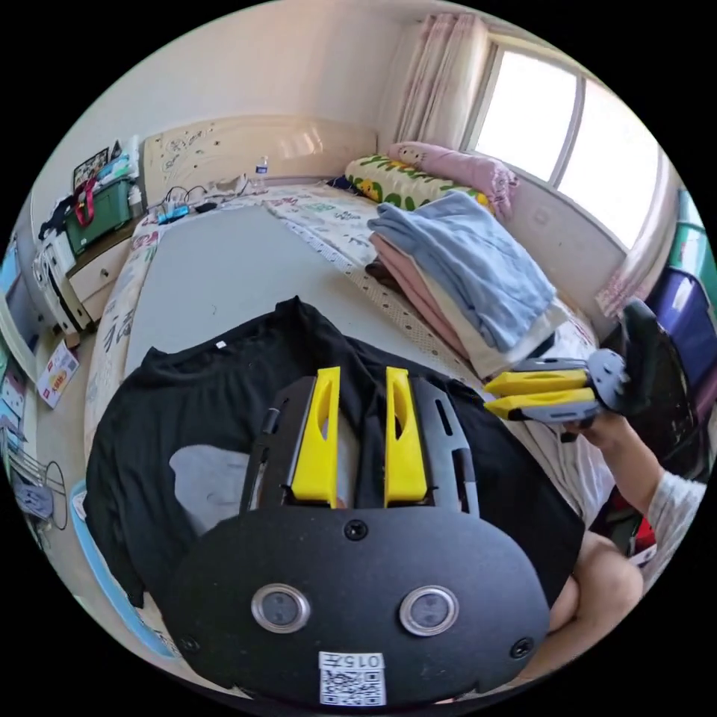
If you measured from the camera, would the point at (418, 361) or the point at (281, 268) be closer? The point at (418, 361)
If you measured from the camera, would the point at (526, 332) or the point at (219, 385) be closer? The point at (219, 385)
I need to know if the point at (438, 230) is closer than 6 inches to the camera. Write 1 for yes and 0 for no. 0
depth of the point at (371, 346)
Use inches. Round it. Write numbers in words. Thirteen inches
